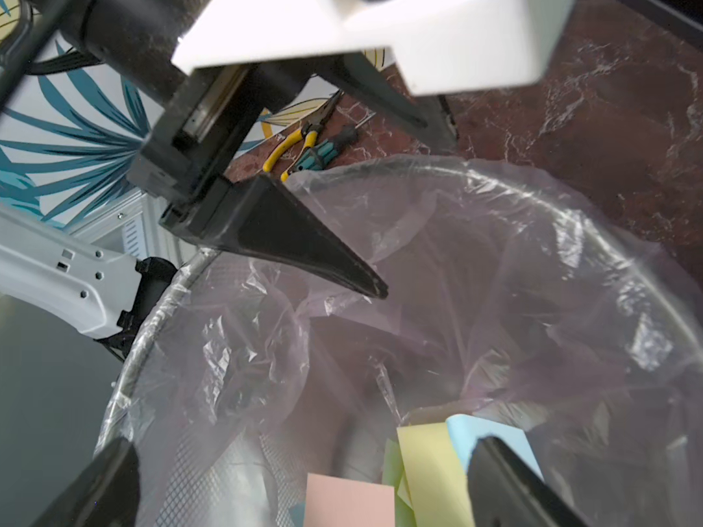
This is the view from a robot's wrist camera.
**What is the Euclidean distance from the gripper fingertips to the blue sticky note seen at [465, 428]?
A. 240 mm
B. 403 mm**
A

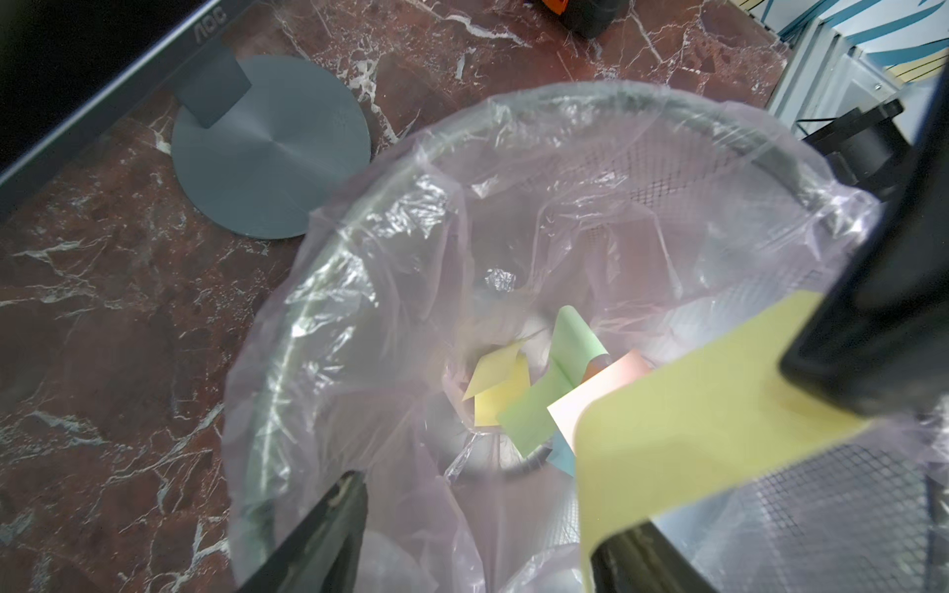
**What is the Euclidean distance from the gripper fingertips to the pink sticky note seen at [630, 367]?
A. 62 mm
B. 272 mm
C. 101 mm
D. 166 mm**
D

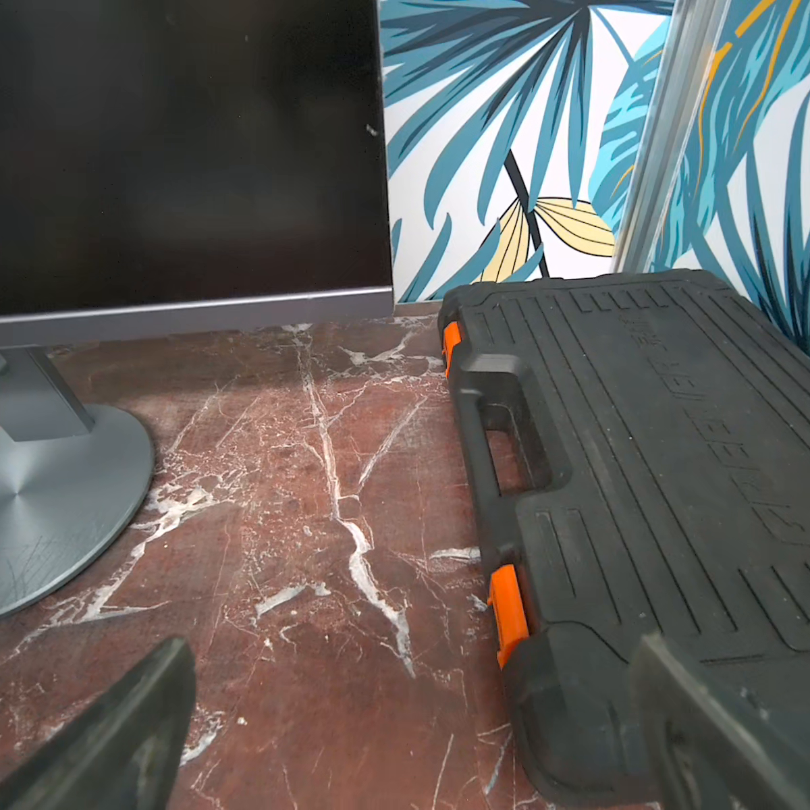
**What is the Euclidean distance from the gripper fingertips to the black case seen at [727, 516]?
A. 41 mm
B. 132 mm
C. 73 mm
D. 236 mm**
D

